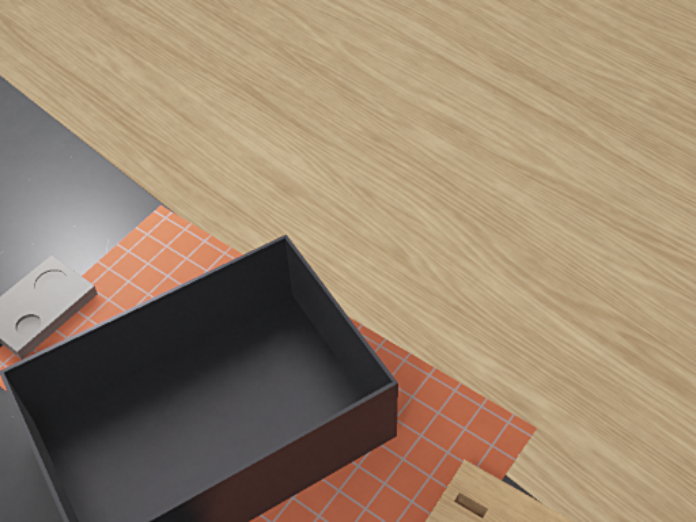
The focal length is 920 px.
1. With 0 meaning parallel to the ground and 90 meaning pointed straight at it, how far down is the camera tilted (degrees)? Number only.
52
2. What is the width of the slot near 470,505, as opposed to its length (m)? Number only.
0.013
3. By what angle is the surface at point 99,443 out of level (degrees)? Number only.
0
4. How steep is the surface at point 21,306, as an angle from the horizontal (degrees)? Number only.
0
